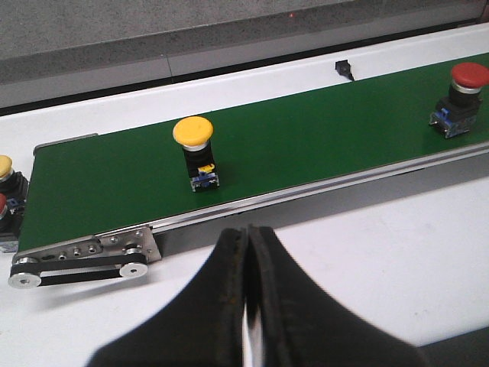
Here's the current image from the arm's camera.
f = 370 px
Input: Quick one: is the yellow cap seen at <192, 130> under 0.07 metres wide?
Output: Yes.
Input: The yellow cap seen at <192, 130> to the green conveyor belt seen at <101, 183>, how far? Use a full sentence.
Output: The green conveyor belt seen at <101, 183> lies at a distance from the yellow cap seen at <192, 130> of about 0.139 metres.
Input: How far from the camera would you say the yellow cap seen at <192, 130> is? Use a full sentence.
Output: The yellow cap seen at <192, 130> lies at roughly 0.348 metres from the camera.
